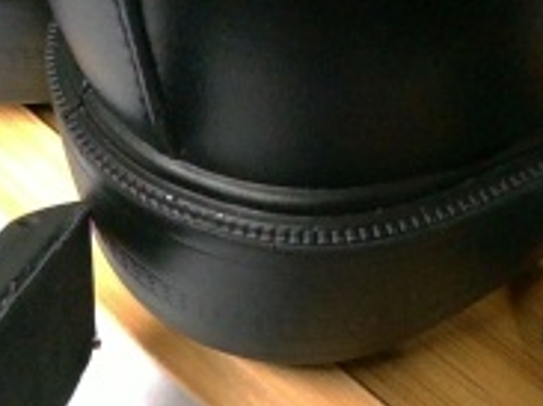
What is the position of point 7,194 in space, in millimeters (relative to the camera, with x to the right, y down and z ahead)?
(-55, -2, 133)

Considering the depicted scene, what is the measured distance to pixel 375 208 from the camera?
73 millimetres

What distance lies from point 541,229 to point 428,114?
33 mm

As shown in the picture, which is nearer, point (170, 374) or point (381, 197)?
point (381, 197)

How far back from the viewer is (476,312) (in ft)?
0.404

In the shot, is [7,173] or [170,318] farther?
[7,173]

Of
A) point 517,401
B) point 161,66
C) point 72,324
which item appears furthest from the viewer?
point 517,401

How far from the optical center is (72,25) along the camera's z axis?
0.067 metres

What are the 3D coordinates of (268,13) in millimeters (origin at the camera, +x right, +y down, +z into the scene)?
(0, -19, 64)

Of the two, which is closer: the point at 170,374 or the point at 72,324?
the point at 72,324

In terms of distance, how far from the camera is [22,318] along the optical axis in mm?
70

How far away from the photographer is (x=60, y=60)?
0.089m

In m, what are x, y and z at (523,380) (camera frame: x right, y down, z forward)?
(0.045, 0.032, 0.117)

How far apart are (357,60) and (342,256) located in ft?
0.070

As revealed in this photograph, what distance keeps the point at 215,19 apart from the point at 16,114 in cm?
9.2

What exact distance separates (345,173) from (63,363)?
44 millimetres

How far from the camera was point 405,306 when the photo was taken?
0.273ft

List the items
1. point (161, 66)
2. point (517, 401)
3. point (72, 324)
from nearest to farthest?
point (161, 66), point (72, 324), point (517, 401)

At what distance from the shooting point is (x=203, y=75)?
0.062m

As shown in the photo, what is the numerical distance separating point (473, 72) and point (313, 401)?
0.064 metres

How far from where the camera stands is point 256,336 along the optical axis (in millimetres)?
86

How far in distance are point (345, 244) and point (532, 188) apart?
0.078ft

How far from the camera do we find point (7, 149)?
138 millimetres
